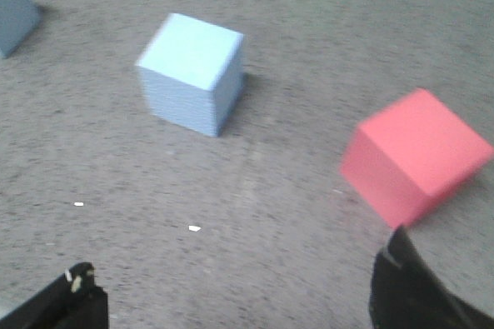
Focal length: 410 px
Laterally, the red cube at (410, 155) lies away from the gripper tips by 111 mm right.
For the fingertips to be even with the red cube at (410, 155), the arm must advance 150 mm.
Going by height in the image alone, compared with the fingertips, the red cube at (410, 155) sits higher.
